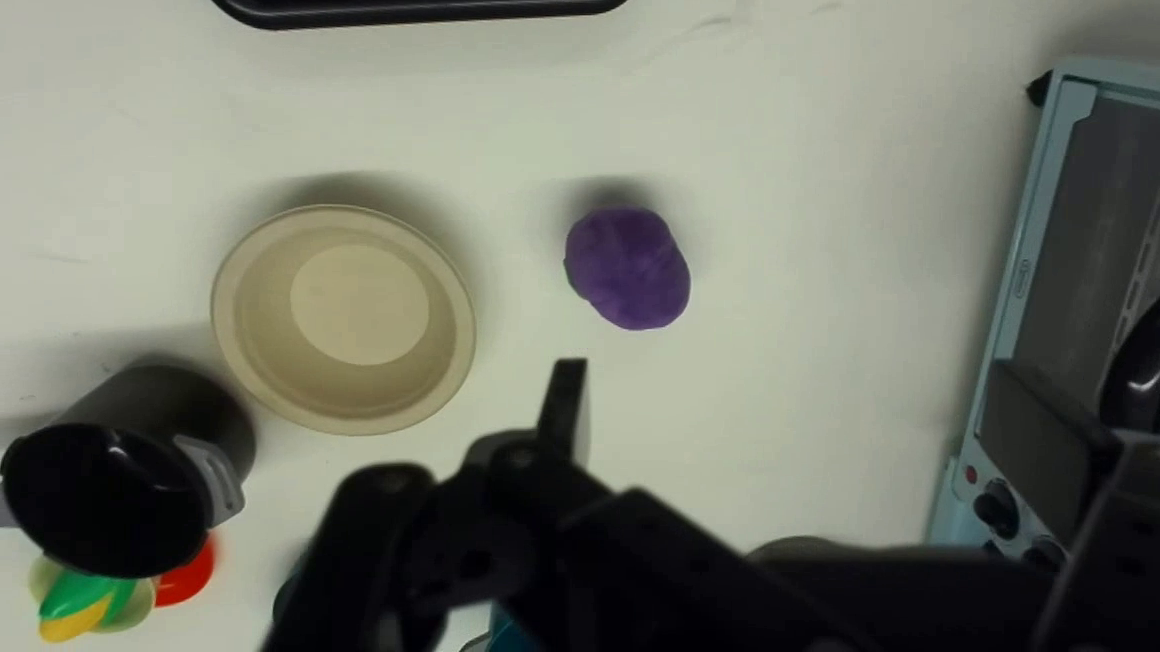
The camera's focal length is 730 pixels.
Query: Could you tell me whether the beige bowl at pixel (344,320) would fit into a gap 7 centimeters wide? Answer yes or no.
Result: no
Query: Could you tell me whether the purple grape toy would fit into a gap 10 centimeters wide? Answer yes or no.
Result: yes
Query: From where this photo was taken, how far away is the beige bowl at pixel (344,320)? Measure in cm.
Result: 48.7 centimeters
